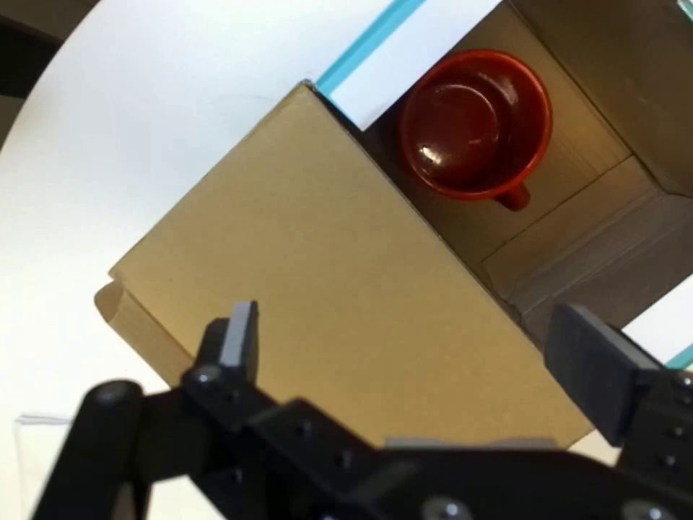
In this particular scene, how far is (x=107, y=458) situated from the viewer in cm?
8.6

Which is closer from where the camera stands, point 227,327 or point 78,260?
point 227,327

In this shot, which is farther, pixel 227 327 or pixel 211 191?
pixel 211 191

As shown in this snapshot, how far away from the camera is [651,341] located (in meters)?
0.29

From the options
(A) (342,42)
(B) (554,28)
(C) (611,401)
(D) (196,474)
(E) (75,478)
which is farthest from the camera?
(A) (342,42)

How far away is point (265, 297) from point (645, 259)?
9.77 inches

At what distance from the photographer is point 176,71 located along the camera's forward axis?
0.41 metres

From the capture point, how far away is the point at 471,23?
9.46 inches

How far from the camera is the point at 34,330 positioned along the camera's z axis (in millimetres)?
454

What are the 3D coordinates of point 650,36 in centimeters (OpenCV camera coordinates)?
(15.5, -11.4, 28.6)

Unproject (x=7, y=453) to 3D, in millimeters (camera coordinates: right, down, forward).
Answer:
(-321, 184, 476)

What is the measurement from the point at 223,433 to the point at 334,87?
18.9cm

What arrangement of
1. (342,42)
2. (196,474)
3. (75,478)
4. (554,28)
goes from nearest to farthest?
(75,478), (196,474), (554,28), (342,42)

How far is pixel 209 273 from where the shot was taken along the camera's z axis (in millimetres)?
277

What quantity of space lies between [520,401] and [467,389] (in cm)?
2.8

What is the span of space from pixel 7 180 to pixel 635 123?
489 mm

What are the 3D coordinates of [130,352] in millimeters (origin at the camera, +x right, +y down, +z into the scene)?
(-192, 82, 455)

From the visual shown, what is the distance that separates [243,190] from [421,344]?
0.401 feet

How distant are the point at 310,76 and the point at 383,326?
227 millimetres

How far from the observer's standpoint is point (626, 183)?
0.42m

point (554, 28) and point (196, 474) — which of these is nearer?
point (196, 474)

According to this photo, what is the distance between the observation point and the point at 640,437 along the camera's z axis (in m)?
0.10

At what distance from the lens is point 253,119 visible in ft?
1.38
